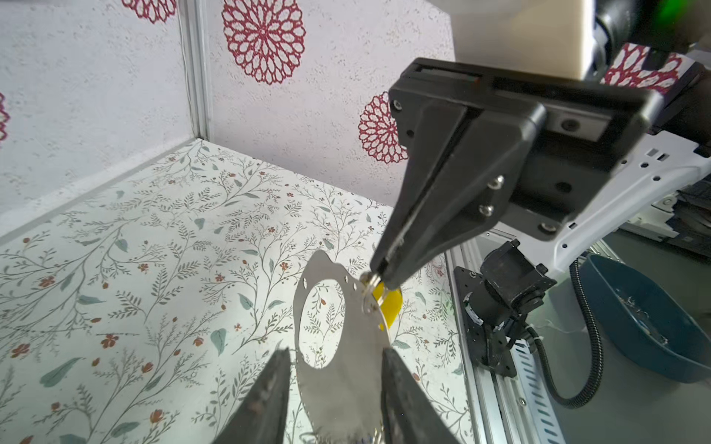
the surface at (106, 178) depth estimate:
52.1 cm
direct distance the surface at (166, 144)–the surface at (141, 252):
36.7 cm
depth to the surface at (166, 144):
65.6 cm
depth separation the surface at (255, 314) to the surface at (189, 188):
16.9 cm
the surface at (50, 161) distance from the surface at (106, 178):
9.3 cm
